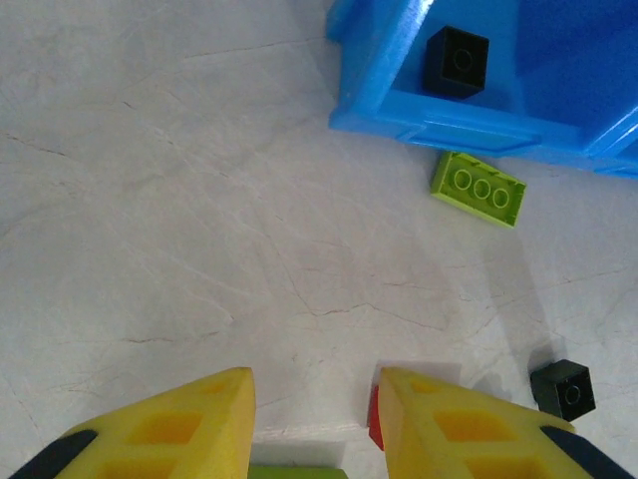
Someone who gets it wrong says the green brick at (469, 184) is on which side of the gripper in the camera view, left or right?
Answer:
left
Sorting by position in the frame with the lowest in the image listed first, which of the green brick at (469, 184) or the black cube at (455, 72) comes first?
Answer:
the green brick
